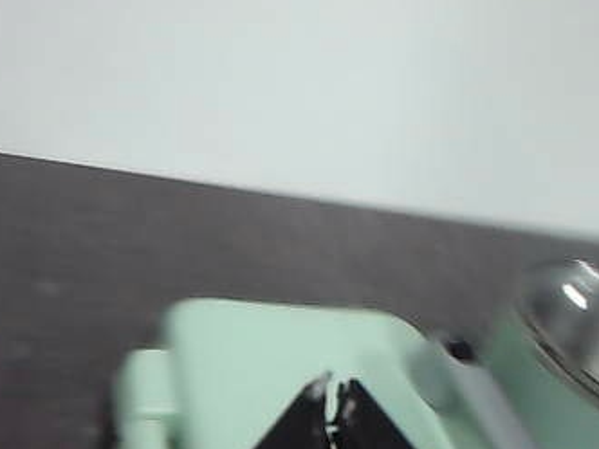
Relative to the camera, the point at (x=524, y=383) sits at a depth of 44.0 centimetres.
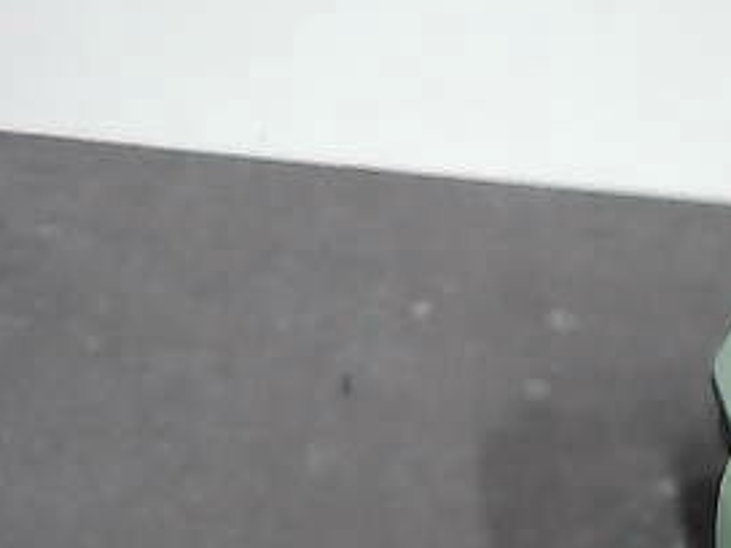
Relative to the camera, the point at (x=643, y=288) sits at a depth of 58.3 centimetres.
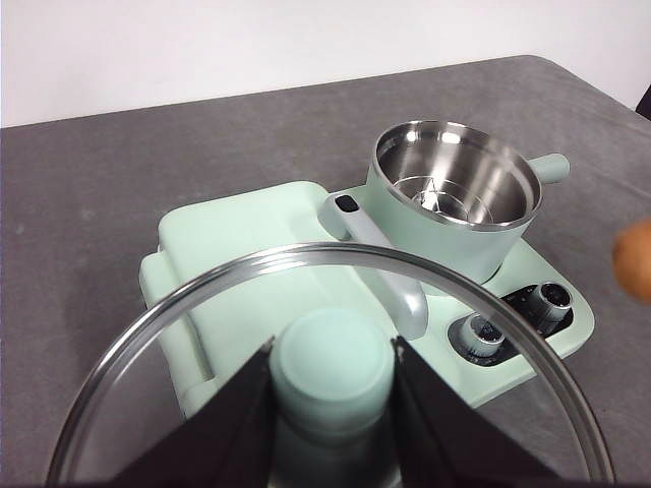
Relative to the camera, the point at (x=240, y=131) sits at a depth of 65.8 centimetres.
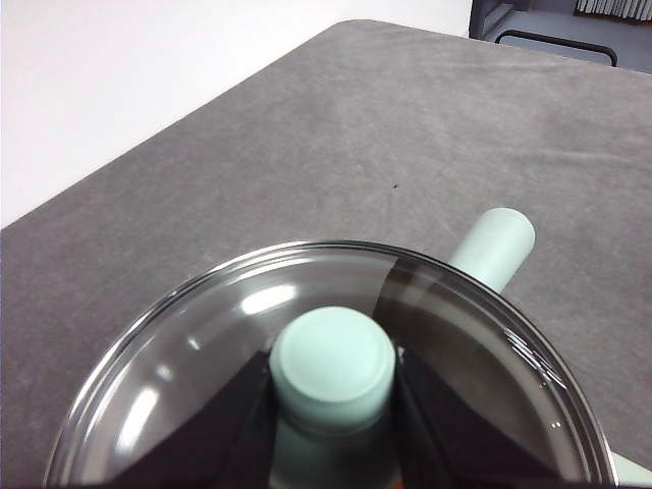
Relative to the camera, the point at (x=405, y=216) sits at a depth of 42.6 centimetres.
